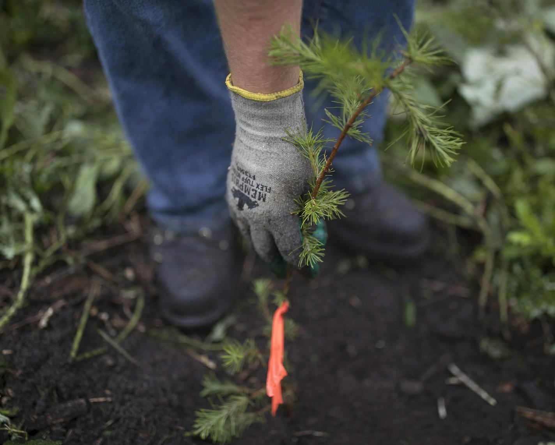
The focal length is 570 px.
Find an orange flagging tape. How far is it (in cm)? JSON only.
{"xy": [277, 359], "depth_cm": 64.1}
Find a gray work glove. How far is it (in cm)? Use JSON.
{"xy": [267, 172], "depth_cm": 60.0}
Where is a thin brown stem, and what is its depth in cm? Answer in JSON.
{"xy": [350, 124], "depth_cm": 52.9}
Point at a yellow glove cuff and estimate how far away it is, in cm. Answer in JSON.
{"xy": [264, 95], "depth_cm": 56.3}
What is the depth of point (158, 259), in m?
0.927
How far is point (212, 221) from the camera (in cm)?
92.7
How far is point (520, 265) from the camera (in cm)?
94.0
